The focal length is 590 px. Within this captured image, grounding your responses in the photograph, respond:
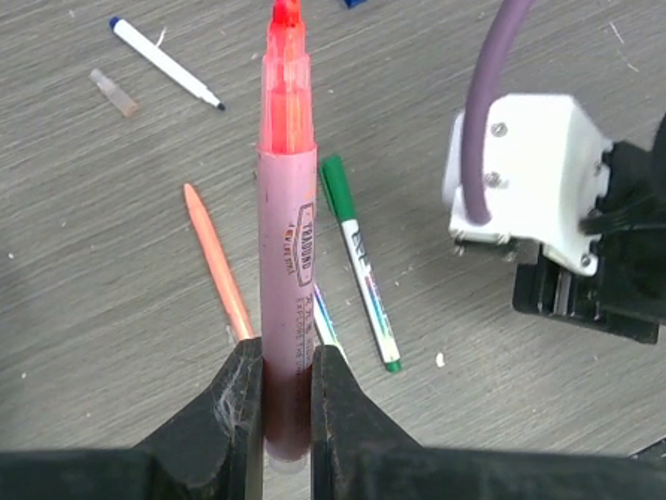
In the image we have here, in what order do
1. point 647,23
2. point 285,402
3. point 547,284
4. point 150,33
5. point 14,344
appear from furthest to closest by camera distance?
point 647,23 → point 150,33 → point 14,344 → point 547,284 → point 285,402

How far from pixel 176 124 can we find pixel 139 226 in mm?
68

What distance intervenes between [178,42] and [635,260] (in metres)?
0.286

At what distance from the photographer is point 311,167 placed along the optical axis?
10.5cm

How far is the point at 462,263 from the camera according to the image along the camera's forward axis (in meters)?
0.391

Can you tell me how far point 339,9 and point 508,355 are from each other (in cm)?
25.2

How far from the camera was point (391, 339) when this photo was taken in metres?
0.369

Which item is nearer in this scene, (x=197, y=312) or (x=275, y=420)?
(x=275, y=420)

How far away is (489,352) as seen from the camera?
388mm

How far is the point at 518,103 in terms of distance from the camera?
0.231 metres

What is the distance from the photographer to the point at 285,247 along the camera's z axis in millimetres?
109

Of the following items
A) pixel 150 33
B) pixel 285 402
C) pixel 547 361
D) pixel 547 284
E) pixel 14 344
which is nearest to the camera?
pixel 285 402

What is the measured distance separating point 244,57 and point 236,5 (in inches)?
1.35

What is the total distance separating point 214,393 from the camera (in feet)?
0.339

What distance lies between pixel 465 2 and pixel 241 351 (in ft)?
1.152

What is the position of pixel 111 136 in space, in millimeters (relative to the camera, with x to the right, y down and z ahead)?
(-138, -70, 357)

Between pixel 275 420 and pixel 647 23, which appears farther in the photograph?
pixel 647 23

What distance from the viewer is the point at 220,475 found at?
6.6 cm

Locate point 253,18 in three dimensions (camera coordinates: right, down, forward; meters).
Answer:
(-0.052, -0.148, 0.380)

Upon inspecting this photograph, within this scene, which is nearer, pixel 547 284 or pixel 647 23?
pixel 547 284

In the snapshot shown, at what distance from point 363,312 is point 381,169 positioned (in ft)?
0.306

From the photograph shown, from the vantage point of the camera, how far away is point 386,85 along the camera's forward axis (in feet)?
1.286

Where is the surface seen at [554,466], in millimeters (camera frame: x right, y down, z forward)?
(13, 13, 35)
